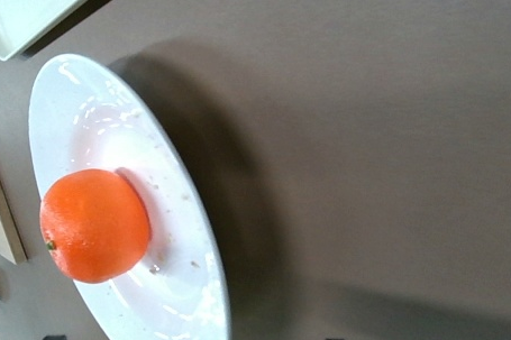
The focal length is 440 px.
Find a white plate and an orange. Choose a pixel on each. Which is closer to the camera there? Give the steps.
White plate: pixel (162, 312), depth: about 29.9 cm
Orange: pixel (94, 219), depth: about 24.9 cm
Comparison: 24.9 < 29.9
Answer: orange
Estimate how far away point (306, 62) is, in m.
0.16
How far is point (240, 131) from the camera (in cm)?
19.9
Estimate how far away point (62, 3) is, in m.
0.28
